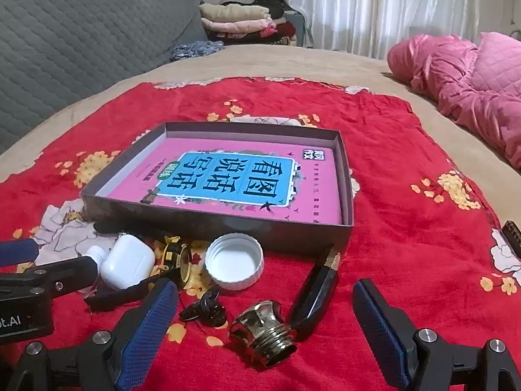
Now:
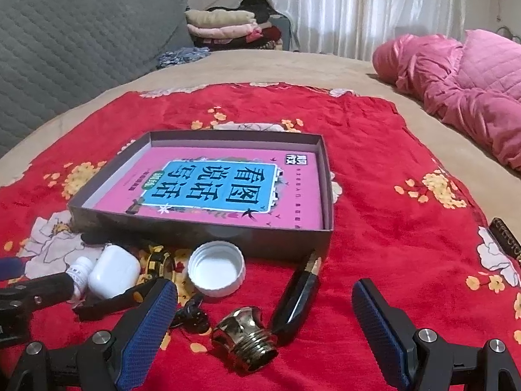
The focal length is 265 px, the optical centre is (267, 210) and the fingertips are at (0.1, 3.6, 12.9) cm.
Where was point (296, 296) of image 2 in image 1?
[315, 291]
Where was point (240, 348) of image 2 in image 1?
[260, 342]
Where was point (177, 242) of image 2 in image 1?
[193, 233]
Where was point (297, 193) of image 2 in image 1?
[315, 188]
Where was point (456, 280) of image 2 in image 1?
[469, 279]
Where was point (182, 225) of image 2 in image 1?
[198, 216]
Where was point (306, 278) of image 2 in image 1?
[326, 273]
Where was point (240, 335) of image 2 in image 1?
[260, 329]
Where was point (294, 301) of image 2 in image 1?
[313, 296]
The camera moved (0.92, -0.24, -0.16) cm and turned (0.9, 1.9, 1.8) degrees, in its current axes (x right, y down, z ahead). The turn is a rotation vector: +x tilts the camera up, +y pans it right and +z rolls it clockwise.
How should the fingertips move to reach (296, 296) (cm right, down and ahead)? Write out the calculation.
Same point in image 1: (315, 291)
Lens distortion: small
Corrected for the turn = (315, 291) rotated by (-0.9, -1.9, -1.8) degrees = (309, 294)
Disparity in x = 309 - 296 = 13 px
Pixels from centre = 309 - 267 = 42 px
Depth = (focal length * move right - pixels from centre * move ahead) / disparity = (265 * 0.92 - 42 * (-0.16)) / 13 = (243.8 - (-6.72)) / 13 = 250.52 / 13 = 19.3 cm
Right of the camera ≈ 2.2 cm
Down from the camera ≈ 6.5 cm
From the fingertips = (right, down, depth) - fingertips = (2.2, 6.5, 19.3) - (0.1, 3.6, 12.9) = (2.1, 2.9, 6.4) cm
Between the fingers? no
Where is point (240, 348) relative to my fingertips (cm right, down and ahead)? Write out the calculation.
Same point in image 1: (260, 342)
Lens distortion: too large to triangulate
Estimated depth ≈ 15.2 cm
Right of the camera ≈ -1.7 cm
Down from the camera ≈ 8.8 cm
From the fingertips = (right, down, depth) - fingertips = (-1.7, 8.8, 15.2) - (0.1, 3.6, 12.9) = (-1.8, 5.2, 2.3) cm
Between the fingers? no
